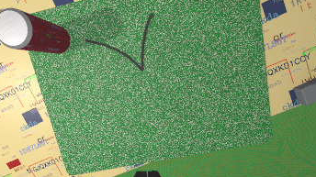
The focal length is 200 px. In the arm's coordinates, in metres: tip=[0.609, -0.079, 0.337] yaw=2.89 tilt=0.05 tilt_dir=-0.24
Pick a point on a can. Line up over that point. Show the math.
Can: pixel (30, 32)
Spot straight below the gripper: (152, 99)
Gap right in the picture ≈ -0.163 m
Gap up in the picture ≈ 0.115 m
Picture right, in the arm's axes = (cos(yaw), sin(yaw)) = (cos(2.89), sin(2.89)) = (-0.969, 0.249)
Picture up, in the arm's axes = (-sin(yaw), cos(yaw)) = (-0.249, -0.969)
Move = gap right × picture right + gap up × picture up = -0.163 × (-0.969, 0.249) + 0.115 × (-0.249, -0.969) = (0.129, -0.152) m
Target = tip + move = (0.609, -0.079) + (0.129, -0.152) = (0.738, -0.231) m
Distance to move = √(0.129² + (-0.152)²) = 0.199 m
Lined up before the move (within 0.02 m)? 0.199 ≥ 0.02, so no
